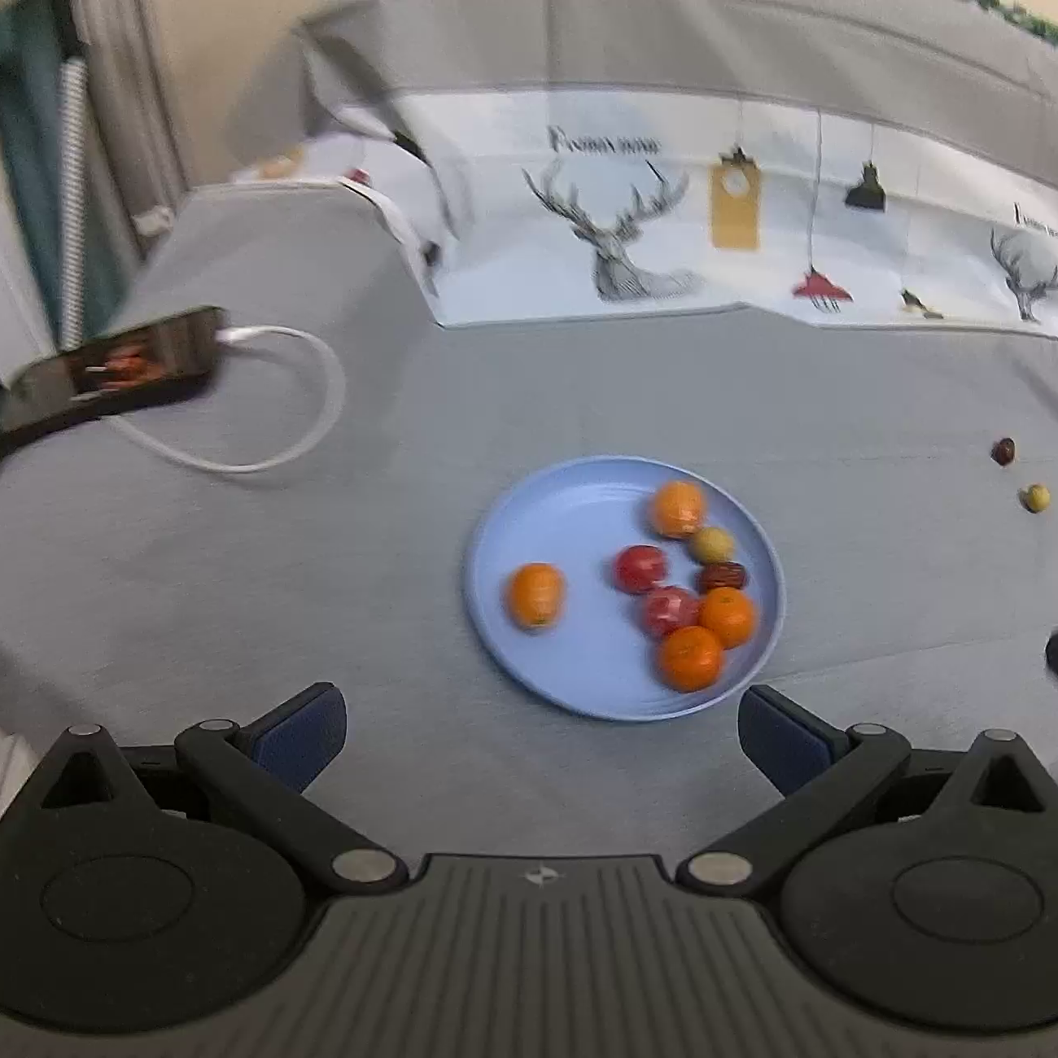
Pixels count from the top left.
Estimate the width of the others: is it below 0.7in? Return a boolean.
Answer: false
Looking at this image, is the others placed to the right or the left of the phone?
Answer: right
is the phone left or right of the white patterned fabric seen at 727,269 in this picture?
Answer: left
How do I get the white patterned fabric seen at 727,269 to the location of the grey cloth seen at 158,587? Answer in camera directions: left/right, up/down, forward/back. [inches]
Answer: left: 15.0, down: 13.0 and back: 15.3
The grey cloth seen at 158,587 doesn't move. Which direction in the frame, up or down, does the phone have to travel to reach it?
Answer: down
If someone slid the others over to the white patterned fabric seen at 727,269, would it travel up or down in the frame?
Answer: up
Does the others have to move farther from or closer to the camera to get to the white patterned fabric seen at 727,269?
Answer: farther
